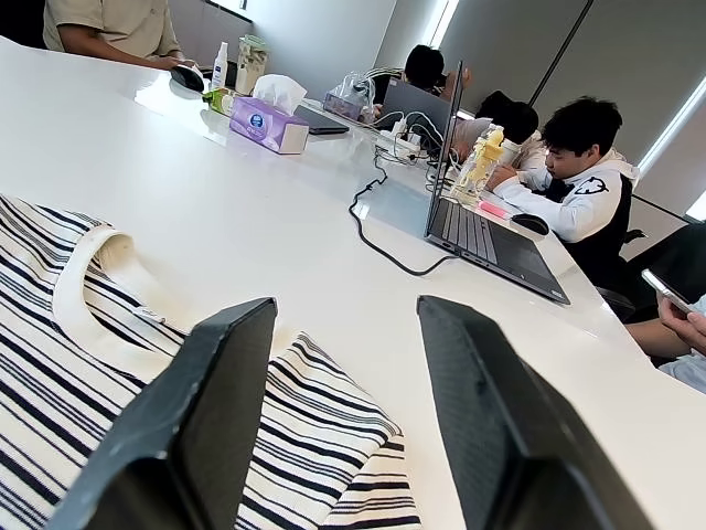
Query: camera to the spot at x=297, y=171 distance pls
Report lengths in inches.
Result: Its depth is about 23.2 inches.
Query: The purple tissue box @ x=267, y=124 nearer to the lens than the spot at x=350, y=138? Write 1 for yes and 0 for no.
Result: 1
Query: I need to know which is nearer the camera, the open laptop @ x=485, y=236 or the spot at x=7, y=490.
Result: Should be the spot at x=7, y=490.
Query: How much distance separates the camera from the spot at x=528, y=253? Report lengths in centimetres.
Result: Looks like 68.7 centimetres.
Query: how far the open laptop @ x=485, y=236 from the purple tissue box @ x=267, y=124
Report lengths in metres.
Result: Looks like 0.471 metres.
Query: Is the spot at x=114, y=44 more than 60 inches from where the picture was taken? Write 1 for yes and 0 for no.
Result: 0
